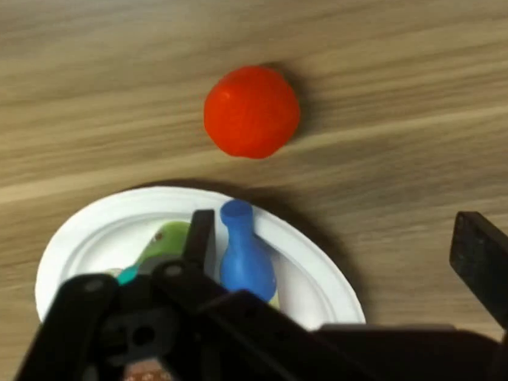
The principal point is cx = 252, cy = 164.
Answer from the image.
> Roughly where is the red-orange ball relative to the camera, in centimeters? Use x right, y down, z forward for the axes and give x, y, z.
(0.0, -2.5, 19.3)
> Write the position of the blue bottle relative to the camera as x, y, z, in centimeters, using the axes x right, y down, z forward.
(-0.3, 5.6, 24.1)
